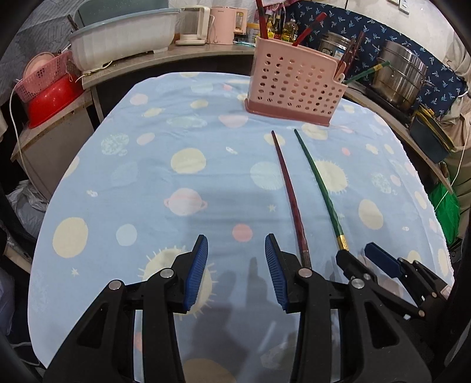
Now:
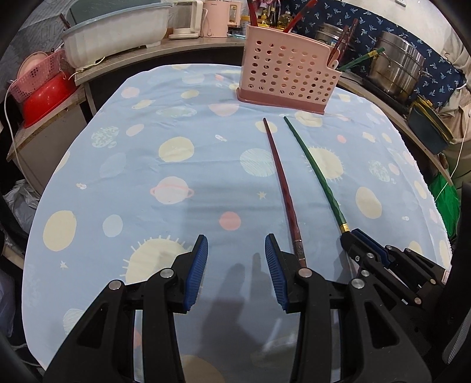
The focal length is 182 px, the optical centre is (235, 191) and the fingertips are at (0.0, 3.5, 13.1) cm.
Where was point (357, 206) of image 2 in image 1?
[359, 218]
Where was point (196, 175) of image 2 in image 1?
[208, 187]
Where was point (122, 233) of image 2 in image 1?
[136, 242]
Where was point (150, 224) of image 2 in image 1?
[164, 234]
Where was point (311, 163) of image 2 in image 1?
[316, 176]
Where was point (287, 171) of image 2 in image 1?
[295, 184]
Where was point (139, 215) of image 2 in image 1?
[153, 225]
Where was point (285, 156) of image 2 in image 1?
[293, 170]
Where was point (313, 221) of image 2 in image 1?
[319, 233]
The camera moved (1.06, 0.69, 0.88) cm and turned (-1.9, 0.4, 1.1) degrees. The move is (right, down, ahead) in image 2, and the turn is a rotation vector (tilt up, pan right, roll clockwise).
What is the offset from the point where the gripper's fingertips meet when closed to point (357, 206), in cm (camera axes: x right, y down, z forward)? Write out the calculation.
Match in image 1: (359, 218)
Lens distortion: too large to triangulate
Depth ≈ 19.1 cm
Right of the camera ≈ 15.3 cm
Down from the camera ≈ 1.9 cm
Offset = (right, down, depth) - fingertips = (15.3, 1.9, 19.1) - (0.0, 3.5, 13.1) = (15.3, -1.6, 6.0) cm
Between the fingers? no
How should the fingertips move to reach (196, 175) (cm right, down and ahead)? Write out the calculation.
Match in image 1: (208, 187)
Lens distortion: small
Corrected for the turn = (208, 187) rotated by (1.9, -0.4, -1.1) degrees = (207, 181)
Disparity in x = 207 - 196 = 11 px
Pixels from centre = 207 - 235 = -28 px
Depth = (focal length · move right - pixels from centre · move ahead) / disparity = (182 · 1.06 - (-28) · 0.88) / 11 = (192.92 - (-24.64)) / 11 = 217.56 / 11 = 19.8 cm
Right of the camera ≈ -4.4 cm
Down from the camera ≈ -1.8 cm
Offset = (right, down, depth) - fingertips = (-4.4, -1.8, 19.8) - (0.0, 3.5, 13.1) = (-4.4, -5.3, 6.7) cm
Between the fingers? no
